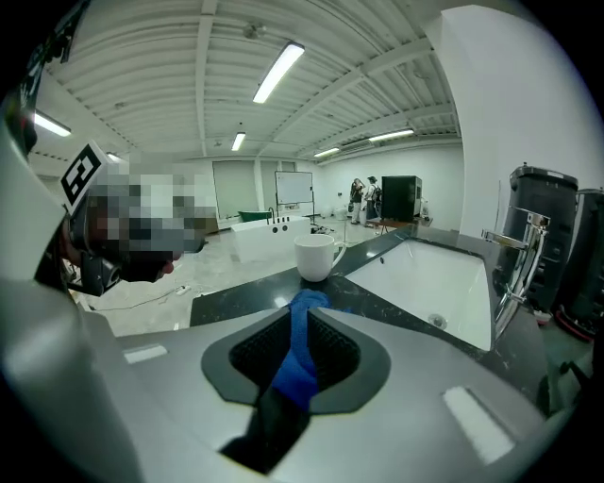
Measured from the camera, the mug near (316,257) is 0.8 ft away.
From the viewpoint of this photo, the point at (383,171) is 13.5 ft away.
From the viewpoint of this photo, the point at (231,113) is 7.1 ft away.
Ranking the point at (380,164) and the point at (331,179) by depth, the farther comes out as the point at (331,179).
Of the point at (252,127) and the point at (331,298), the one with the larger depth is the point at (252,127).
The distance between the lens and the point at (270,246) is 8.5 ft.
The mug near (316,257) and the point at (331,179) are 18.9 ft apart.
